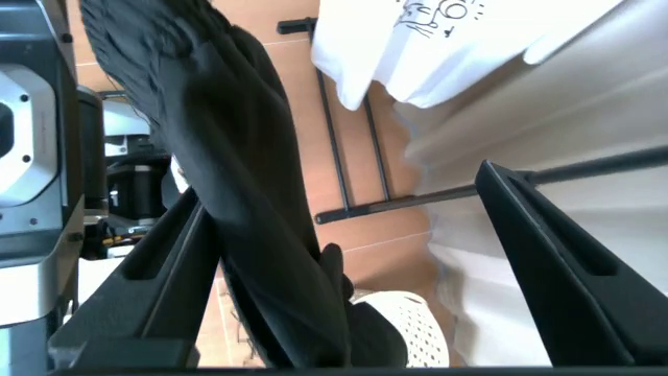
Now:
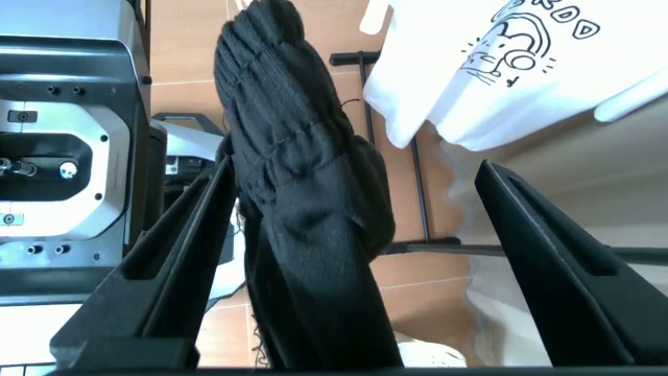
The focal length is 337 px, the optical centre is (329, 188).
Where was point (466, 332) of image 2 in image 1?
[429, 283]
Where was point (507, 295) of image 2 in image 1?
[466, 242]
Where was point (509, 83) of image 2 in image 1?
[447, 33]
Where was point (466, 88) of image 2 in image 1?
[407, 42]
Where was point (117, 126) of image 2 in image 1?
[38, 86]
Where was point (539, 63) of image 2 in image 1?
[470, 10]
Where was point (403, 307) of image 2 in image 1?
[369, 267]
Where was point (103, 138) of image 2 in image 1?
[24, 98]
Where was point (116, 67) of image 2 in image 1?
[28, 23]
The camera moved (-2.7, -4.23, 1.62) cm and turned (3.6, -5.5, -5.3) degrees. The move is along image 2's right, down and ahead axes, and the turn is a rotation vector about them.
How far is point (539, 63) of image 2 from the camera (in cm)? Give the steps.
In image 1: (470, 10)
Lens distortion: small
With the camera's turn undone = (470, 10) rotated by (-3.6, 5.5, 5.3) degrees = (520, 44)
Disparity in x = 520 - 539 = -19 px
Pixels from centre = 520 - 329 = 191 px
Depth = (focal length · move right - pixels from centre · move ahead) / disparity = (337 · (-2.7) - 191 · 1.62) / (-19) = (-909.9 - 309.42) / (-19) = -1219.32 / (-19) = 64.2 cm
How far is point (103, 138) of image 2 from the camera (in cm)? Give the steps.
In image 1: (24, 98)
Lens distortion: small
With the camera's turn undone = (24, 98) rotated by (-3.6, 5.5, 5.3) degrees = (90, 102)
Disparity in y = 102 - 138 = -36 px
Pixels from centre = 102 - 188 = -86 px
Depth = (focal length · move down - pixels from centre · move ahead) / disparity = (337 · (-4.23) - (-86) · 1.62) / (-36) = (-1425.51 - (-139.32)) / (-36) = -1286.19 / (-36) = 35.7 cm
